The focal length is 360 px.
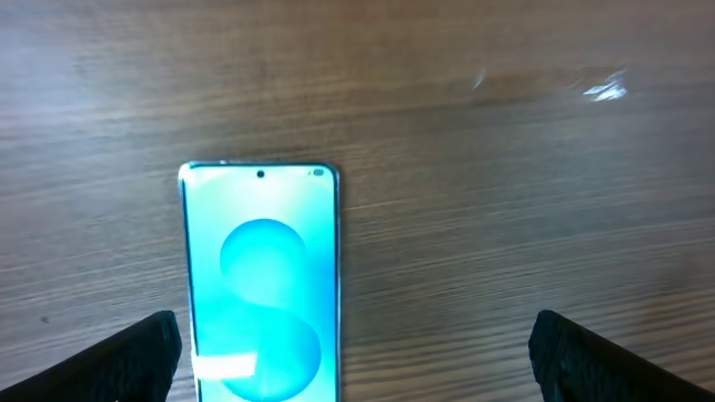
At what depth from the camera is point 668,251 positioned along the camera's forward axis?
21.4 centimetres

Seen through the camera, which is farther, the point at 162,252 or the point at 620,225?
the point at 620,225

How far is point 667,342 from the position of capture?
0.736 ft

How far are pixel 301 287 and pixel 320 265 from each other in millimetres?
14

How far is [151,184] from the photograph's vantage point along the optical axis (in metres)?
0.164

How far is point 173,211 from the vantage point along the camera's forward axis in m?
0.168

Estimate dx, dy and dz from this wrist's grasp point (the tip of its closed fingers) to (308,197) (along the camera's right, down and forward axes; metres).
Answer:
(-0.022, -0.036, 0.072)

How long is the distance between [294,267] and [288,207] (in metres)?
0.029

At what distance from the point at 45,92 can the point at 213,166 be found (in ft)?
0.249

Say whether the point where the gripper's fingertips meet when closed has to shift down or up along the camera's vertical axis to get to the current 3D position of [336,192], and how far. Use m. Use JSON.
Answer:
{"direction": "up", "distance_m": 0.038}

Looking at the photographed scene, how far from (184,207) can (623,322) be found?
10.03 inches

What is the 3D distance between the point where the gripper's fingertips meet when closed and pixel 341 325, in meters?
0.097

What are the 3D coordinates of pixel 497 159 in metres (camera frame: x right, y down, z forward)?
(0.073, -0.022, 0.188)

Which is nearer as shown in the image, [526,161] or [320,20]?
[320,20]

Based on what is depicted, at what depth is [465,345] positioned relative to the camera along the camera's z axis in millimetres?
202

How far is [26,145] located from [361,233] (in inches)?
6.01

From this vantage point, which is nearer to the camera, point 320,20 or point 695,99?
point 320,20

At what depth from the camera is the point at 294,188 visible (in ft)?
0.544

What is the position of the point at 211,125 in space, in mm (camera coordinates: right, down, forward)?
(-67, -35, 165)

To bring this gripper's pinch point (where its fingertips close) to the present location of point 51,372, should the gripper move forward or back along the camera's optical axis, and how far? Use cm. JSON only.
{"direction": "back", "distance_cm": 3.3}

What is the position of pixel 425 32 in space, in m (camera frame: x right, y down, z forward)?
(0.032, -0.081, 0.173)

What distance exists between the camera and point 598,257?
0.207 metres

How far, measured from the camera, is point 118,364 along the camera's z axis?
0.233 ft

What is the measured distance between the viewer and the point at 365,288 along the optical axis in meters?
0.188

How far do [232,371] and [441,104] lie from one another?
16.7 centimetres
